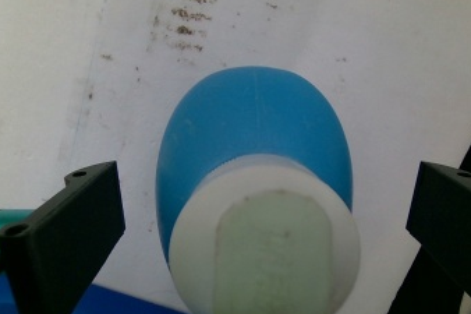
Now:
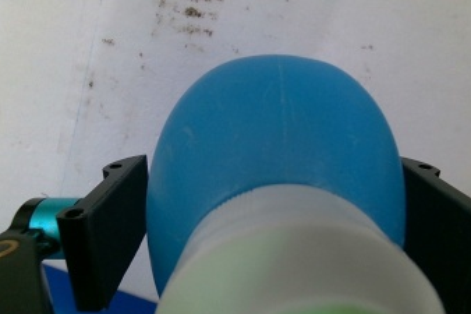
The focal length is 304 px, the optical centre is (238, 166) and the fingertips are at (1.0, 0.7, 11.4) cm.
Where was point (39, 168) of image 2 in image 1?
[40, 175]
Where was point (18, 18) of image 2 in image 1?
[23, 37]
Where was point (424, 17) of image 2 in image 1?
[390, 33]
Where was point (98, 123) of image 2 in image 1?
[97, 132]
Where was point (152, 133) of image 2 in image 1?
[147, 140]
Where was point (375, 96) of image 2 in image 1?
[350, 103]
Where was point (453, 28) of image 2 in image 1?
[415, 43]
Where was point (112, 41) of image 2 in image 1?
[110, 56]
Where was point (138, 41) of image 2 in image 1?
[134, 56]
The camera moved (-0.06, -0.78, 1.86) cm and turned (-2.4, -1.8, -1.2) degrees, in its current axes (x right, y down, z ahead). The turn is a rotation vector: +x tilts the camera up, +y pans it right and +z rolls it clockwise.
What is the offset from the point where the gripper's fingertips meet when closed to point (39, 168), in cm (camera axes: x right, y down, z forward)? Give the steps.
In image 1: (40, 175)
Lens distortion: small
With the camera's turn undone = (40, 175) rotated by (2.4, 1.8, 1.2) degrees = (53, 158)
Disparity in x = 53 − 39 = 14 px
Pixels from centre = 53 − 238 = -185 px
Depth = (focal length × move right − pixels from centre × move ahead) / disparity = (304 × (-0.06) − (-185) × 1.86) / 14 = (-18.24 − (-344.1)) / 14 = 325.86 / 14 = 23.3 cm
Right of the camera ≈ -15.4 cm
Down from the camera ≈ 0.1 cm
From the fingertips = (right, down, depth) − fingertips = (-15.4, 0.1, 23.3) − (1.0, 0.7, 11.4) = (-16.4, -0.6, 11.9) cm
Would the fingertips close on that exact spot? no
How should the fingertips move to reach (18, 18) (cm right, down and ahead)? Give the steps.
In image 1: (23, 37)
Lens distortion: small
With the camera's turn undone = (23, 37) rotated by (2.4, 1.8, 1.2) degrees = (36, 20)
Disparity in x = 36 − 18 = 18 px
Pixels from centre = 36 − 238 = -202 px
Depth = (focal length × move right − pixels from centre × move ahead) / disparity = (304 × (-0.06) − (-202) × 1.86) / 18 = (-18.24 − (-375.72)) / 18 = 357.48 / 18 = 19.9 cm
Right of the camera ≈ -14.6 cm
Down from the camera ≈ -9.8 cm
From the fingertips = (right, down, depth) − fingertips = (-14.6, -9.8, 19.9) − (1.0, 0.7, 11.4) = (-15.6, -10.5, 8.5) cm
Would the fingertips close on that exact spot? no
